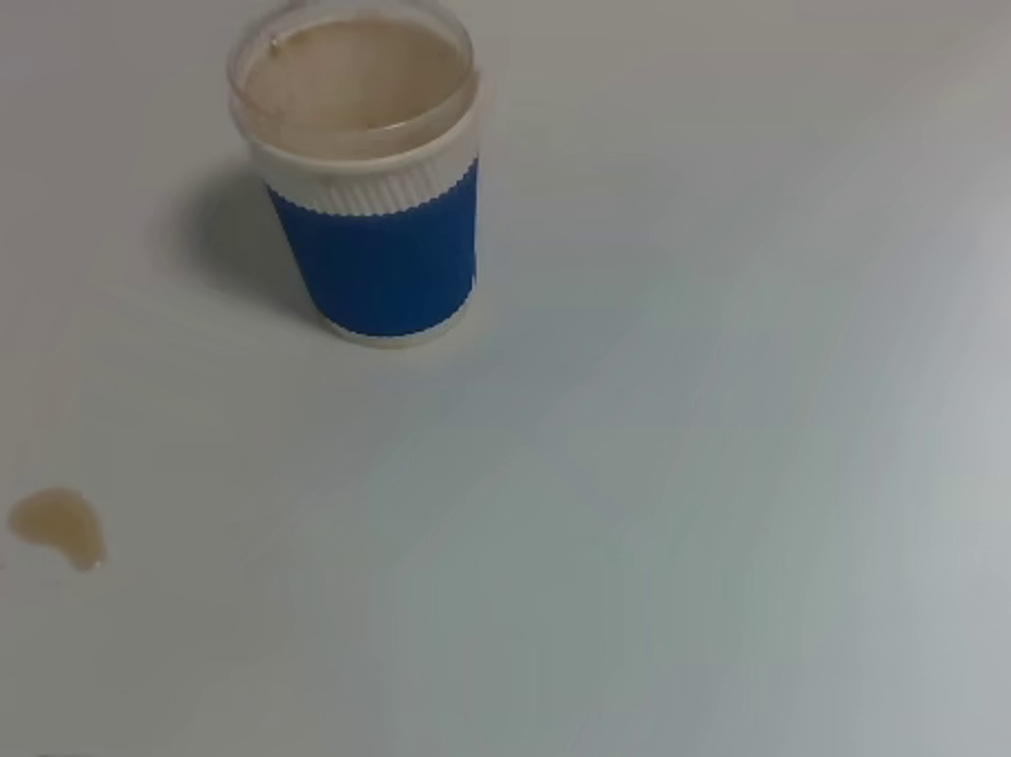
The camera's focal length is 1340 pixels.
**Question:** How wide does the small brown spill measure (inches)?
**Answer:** 0.7

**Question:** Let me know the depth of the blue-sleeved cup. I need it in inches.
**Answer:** 17.2

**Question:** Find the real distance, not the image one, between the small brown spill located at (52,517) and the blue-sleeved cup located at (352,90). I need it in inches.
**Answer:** 6.5

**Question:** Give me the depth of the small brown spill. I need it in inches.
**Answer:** 16.2

